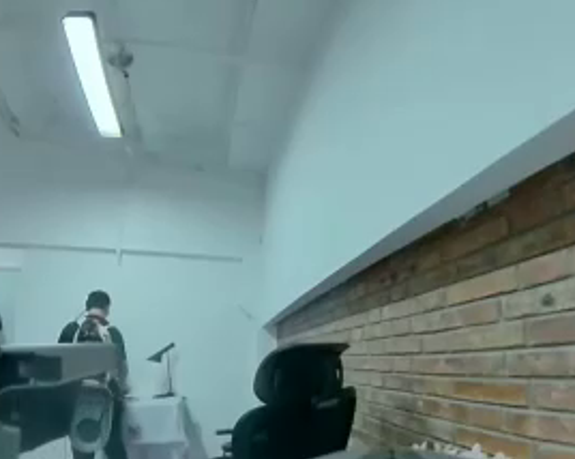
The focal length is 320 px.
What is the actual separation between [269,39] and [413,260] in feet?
6.557

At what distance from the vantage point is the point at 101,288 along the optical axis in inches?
123.25

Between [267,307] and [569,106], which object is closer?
[569,106]

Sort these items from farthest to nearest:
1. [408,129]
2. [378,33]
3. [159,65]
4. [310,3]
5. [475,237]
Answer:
[159,65]
[310,3]
[378,33]
[408,129]
[475,237]

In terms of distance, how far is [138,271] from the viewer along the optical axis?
3.252 m

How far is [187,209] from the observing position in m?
3.565

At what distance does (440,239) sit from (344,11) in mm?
1473

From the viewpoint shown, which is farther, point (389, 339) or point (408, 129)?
point (389, 339)

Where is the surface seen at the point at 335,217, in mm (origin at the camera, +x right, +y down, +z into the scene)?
(183, -48, 1262)

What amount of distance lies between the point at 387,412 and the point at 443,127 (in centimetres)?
90.4

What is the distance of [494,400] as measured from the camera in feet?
1.690

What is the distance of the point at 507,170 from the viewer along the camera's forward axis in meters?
0.483

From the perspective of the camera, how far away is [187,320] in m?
3.154

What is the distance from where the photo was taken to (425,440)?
0.713 meters

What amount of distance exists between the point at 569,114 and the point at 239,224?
338.3 cm

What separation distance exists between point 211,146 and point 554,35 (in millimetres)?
3419

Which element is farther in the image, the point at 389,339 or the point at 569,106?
the point at 389,339

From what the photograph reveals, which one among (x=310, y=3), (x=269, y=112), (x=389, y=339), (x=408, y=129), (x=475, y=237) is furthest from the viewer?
(x=269, y=112)

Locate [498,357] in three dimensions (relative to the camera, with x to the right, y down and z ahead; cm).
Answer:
(42.5, 25.7, 53.1)

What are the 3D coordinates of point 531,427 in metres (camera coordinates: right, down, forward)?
(0.435, 0.365, 0.410)

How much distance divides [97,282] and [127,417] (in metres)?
1.318

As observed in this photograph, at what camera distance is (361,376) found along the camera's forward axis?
1.183 m

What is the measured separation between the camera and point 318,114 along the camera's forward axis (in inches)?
70.14
